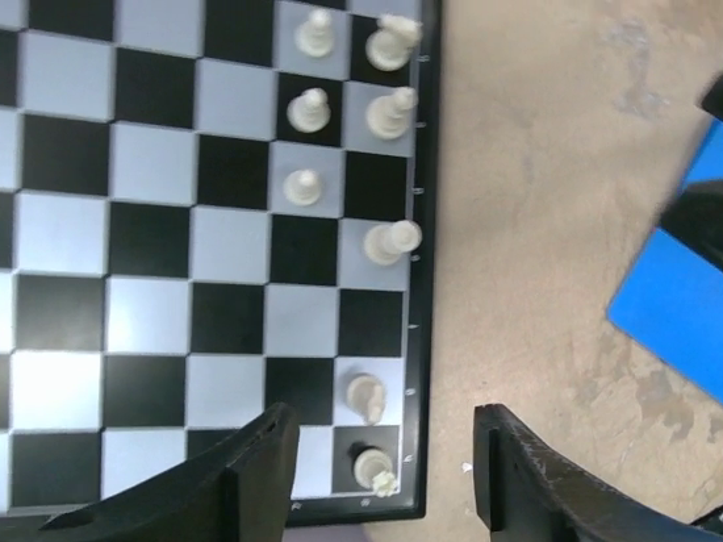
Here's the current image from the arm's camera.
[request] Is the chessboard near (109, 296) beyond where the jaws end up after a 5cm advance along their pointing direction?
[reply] Yes
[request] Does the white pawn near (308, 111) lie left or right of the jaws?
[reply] Left
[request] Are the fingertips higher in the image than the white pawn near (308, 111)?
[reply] No
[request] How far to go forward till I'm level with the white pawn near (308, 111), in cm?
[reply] Around 14.4cm
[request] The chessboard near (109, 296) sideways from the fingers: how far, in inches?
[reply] Left: 4.7in
